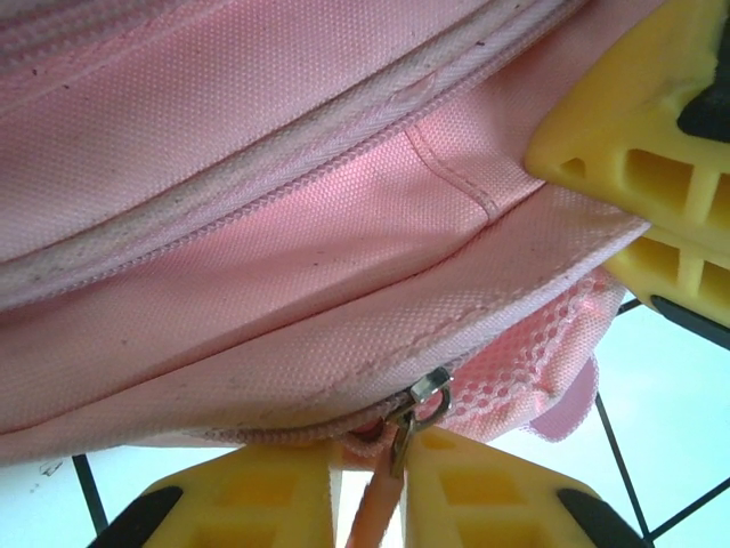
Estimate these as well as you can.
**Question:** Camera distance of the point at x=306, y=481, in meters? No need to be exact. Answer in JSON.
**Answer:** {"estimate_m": 0.07}

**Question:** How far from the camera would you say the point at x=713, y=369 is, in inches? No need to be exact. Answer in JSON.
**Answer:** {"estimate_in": 9}

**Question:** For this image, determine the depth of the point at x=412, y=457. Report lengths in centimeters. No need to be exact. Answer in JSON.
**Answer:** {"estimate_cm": 8}

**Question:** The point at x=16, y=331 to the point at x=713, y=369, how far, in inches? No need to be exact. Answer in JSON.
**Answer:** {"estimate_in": 11}

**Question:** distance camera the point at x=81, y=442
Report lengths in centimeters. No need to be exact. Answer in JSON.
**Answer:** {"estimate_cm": 7}

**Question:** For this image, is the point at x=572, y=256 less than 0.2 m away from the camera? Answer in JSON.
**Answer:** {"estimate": true}

